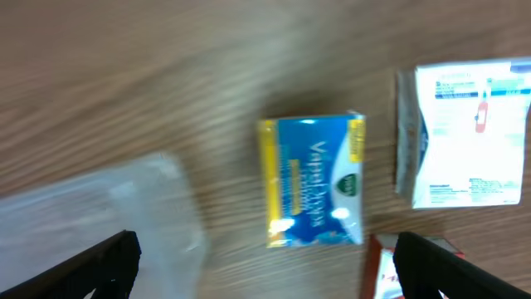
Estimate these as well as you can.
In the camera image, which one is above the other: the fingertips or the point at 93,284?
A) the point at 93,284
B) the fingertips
B) the fingertips
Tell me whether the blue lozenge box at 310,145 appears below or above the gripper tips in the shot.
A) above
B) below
A) above
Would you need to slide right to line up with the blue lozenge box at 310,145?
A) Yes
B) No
A) Yes
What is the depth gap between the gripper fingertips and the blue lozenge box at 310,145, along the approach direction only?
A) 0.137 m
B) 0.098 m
B) 0.098 m
